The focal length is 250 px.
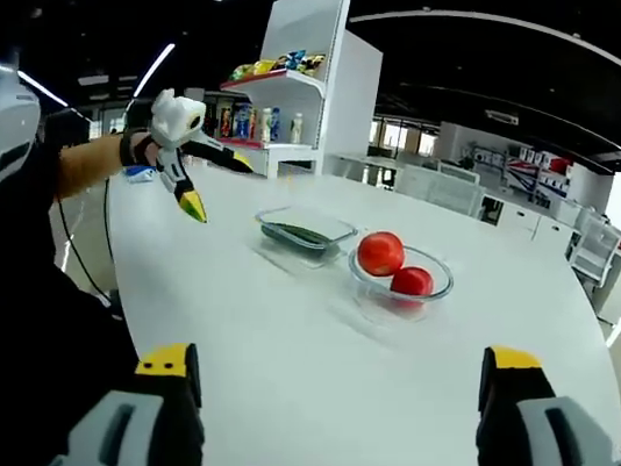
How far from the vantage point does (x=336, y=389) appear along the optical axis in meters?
0.23

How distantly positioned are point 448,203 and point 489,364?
121.7 centimetres

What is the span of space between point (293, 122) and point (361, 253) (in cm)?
113.7

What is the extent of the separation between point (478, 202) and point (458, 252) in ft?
2.14

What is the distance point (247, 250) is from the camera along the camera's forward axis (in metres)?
0.50

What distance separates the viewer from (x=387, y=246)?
36.0 centimetres

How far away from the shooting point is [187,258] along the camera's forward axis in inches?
17.28

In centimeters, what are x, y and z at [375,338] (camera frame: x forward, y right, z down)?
(30.0, 8.4, 14.4)

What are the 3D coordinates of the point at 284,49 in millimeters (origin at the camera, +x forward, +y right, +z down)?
(1323, -215, -1249)

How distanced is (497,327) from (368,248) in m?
0.28

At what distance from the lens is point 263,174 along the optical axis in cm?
116.8

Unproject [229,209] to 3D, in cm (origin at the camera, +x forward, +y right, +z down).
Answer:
(70.9, -24.5, -6.9)

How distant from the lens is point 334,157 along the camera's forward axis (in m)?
3.05

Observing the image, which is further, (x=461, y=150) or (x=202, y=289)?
(x=461, y=150)

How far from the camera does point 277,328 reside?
0.31 m

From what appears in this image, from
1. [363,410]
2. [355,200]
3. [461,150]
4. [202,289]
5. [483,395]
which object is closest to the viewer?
[483,395]

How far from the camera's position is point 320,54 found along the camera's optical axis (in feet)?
3.77

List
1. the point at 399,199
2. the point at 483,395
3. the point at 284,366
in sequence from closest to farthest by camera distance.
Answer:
the point at 483,395 < the point at 284,366 < the point at 399,199

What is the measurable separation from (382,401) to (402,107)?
20.486 ft

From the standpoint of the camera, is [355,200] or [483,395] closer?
[483,395]

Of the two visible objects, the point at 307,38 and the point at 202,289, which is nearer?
the point at 202,289

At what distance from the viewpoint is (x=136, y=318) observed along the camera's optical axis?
27.0cm

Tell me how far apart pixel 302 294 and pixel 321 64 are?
51.53 inches
